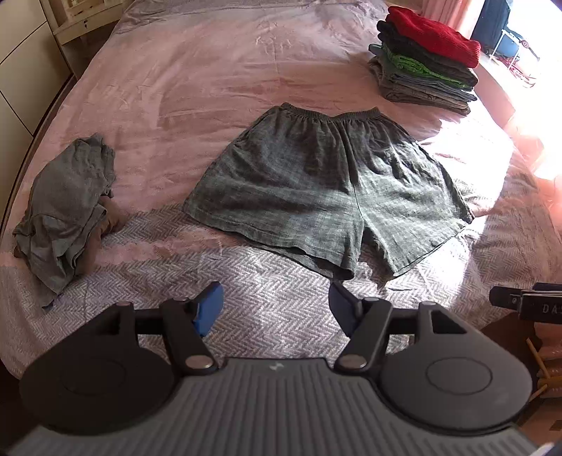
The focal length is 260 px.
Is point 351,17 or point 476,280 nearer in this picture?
point 476,280

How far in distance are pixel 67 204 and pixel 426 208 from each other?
2.223 feet

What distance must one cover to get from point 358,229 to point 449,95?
0.562 metres

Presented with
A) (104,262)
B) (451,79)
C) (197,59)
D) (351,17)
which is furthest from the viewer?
(351,17)

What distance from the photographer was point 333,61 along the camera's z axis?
0.683m

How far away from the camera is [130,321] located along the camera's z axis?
0.074 m

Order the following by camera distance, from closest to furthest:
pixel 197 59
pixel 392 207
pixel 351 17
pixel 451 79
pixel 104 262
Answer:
pixel 104 262
pixel 392 207
pixel 451 79
pixel 197 59
pixel 351 17

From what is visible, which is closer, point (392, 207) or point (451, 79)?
point (392, 207)

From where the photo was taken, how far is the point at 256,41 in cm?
72.2

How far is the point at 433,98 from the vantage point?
0.585m

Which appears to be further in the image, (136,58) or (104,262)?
(136,58)

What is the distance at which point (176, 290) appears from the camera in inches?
13.42

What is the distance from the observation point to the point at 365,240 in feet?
1.273

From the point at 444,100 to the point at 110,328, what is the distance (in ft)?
2.758

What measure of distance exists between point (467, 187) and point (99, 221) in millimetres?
729

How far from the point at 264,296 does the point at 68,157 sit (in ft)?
1.773

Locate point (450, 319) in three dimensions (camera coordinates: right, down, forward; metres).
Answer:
(0.062, 0.035, 0.072)

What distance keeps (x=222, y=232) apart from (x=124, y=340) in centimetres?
33.1

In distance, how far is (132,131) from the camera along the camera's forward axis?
0.522 meters

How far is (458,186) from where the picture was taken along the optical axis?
1.517ft

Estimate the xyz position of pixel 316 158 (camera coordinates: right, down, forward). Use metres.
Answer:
(0.076, -0.116, 0.476)

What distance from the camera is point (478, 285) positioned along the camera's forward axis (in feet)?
1.102

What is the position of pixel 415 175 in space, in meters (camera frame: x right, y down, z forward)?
(0.284, -0.091, 0.473)
